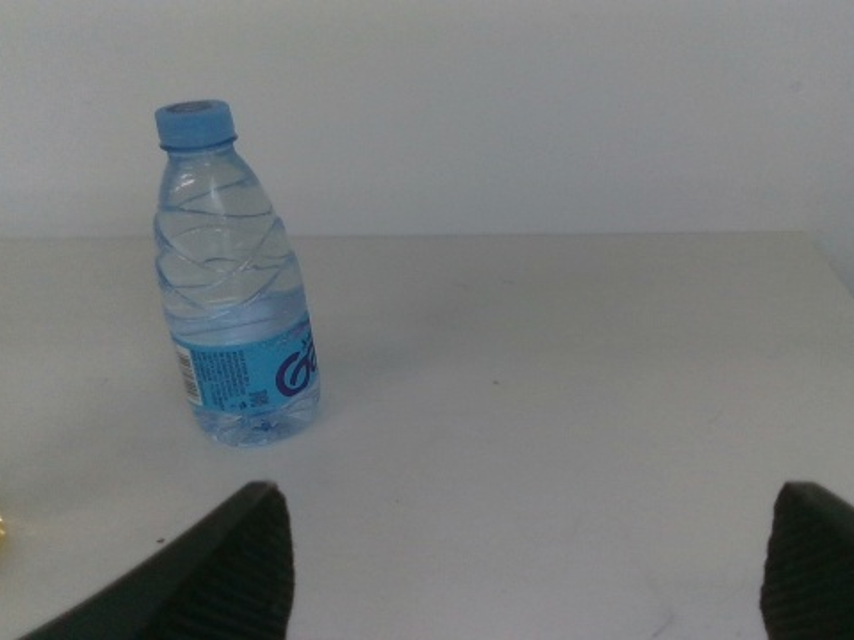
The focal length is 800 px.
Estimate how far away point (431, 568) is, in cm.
32.9
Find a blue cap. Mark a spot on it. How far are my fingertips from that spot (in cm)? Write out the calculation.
Where the fingertips would meet: at (533, 533), depth ≈ 11.9 cm
Blue cap: at (194, 123), depth ≈ 33.8 cm
Forward = object depth - fingertip depth = 33.8 - 11.9 = 21.9 cm
Right of the fingertips ≈ -13.0 cm
Down from the fingertips ≈ -11.3 cm
Total distance = sqrt(forward^2 + right^2 + down^2) = sqrt(21.9^2 + (-13.0)^2 + (-11.3)^2) = 27.9 cm
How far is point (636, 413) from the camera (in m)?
0.422
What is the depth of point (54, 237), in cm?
67.9
